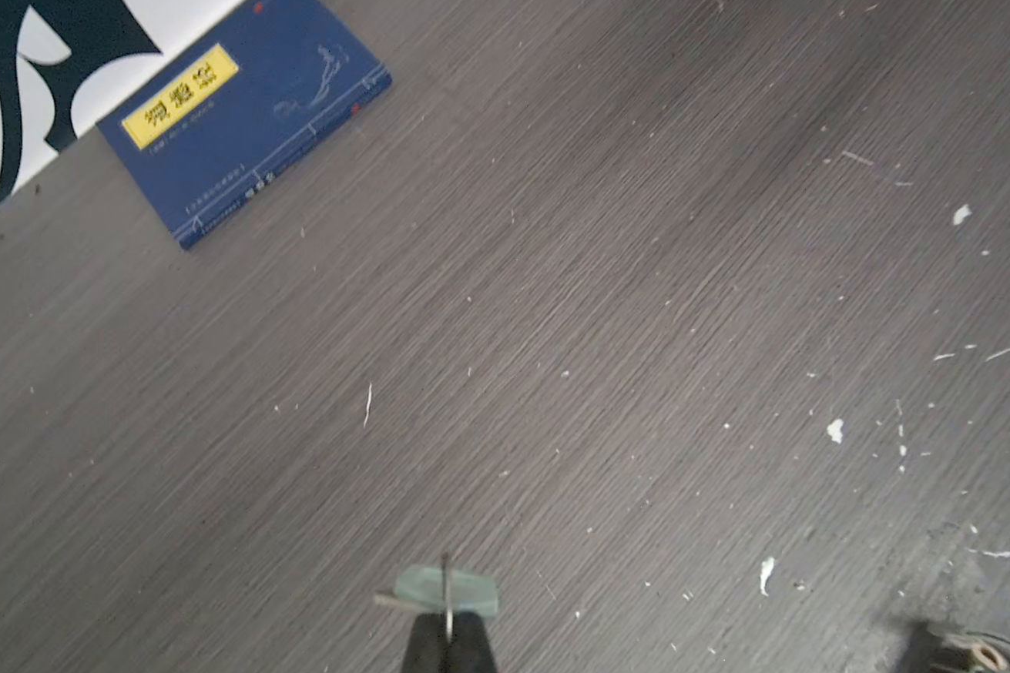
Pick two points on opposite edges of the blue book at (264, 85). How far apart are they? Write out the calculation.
True size ≈ 18.5 cm
Opposite edges: (140, 188), (341, 23)
Size in pixels = √((341 − 140)² + (188 − 23)²) = 260 px
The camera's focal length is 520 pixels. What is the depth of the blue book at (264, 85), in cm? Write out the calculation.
Distance from the camera = focal length × true size / size in pixels = 520 × 18.5 / 260 = 37.0 cm
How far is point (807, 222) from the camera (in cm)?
29.0
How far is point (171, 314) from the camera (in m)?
0.34
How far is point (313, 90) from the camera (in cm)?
37.2
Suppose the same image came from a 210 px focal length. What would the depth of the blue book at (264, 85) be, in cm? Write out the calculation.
Distance from the camera = focal length × true size / size in pixels = 210 × 18.5 / 260 = 14.9 cm
